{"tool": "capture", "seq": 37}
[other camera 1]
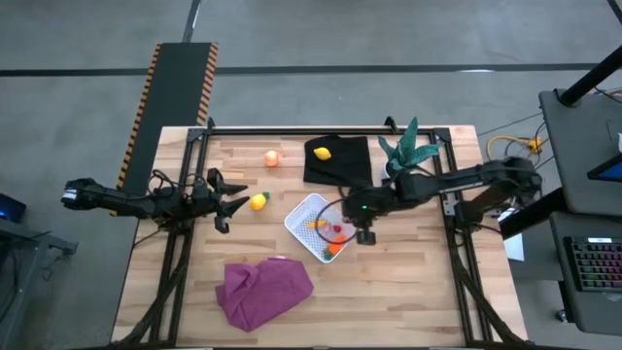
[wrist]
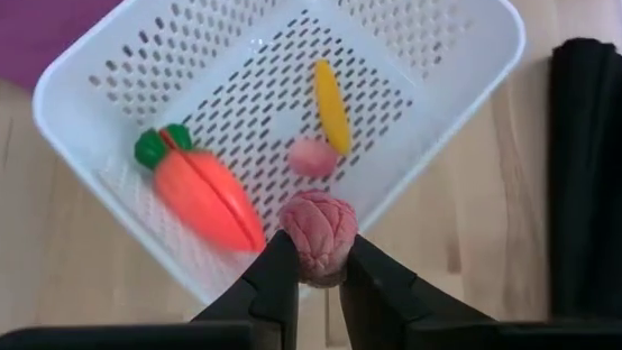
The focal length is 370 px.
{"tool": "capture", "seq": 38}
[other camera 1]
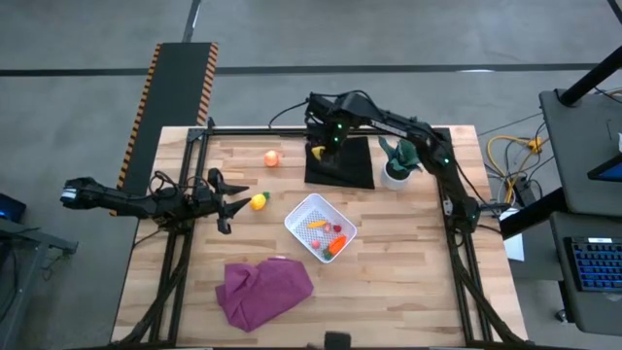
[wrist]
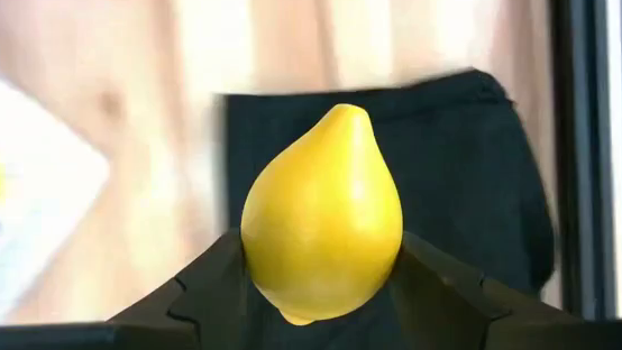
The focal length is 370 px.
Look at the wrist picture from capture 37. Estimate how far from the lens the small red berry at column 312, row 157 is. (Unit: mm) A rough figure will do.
228mm
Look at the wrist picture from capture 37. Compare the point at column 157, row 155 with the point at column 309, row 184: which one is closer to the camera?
the point at column 157, row 155
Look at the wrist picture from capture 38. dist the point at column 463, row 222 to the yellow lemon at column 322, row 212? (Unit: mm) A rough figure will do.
169mm
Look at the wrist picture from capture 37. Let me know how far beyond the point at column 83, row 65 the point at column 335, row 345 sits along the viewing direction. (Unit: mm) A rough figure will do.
56mm
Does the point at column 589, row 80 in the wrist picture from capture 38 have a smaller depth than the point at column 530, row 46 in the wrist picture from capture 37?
yes
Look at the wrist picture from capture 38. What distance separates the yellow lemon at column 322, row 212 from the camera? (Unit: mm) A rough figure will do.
80mm
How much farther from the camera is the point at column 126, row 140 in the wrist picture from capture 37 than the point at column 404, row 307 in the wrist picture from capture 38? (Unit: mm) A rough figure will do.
118mm
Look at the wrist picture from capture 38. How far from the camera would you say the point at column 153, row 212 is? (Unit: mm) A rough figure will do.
232mm
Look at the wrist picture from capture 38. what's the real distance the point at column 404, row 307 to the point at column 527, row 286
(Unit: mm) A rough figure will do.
160mm
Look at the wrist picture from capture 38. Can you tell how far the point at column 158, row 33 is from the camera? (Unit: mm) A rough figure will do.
226mm
